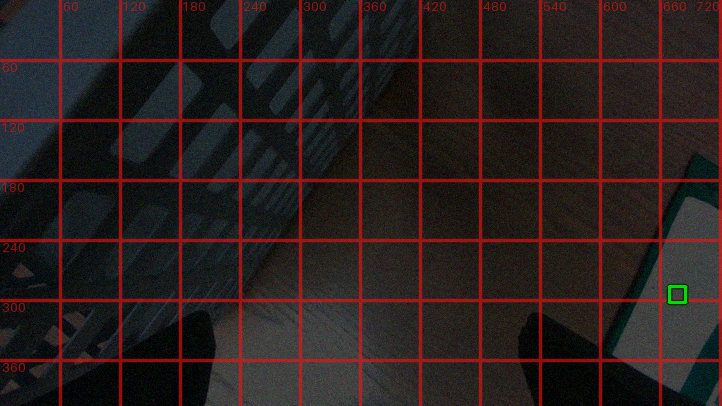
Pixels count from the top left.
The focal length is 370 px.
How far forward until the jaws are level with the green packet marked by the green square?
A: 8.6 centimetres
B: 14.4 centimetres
B: 14.4 centimetres
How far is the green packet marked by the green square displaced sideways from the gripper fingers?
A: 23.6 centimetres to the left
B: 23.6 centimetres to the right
B: 23.6 centimetres to the right
